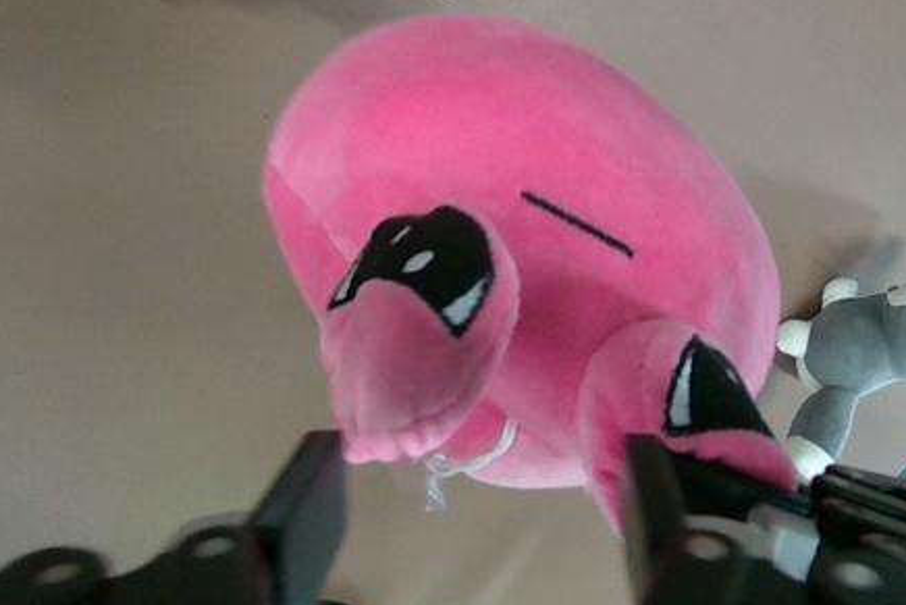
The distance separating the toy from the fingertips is 3.9 in.
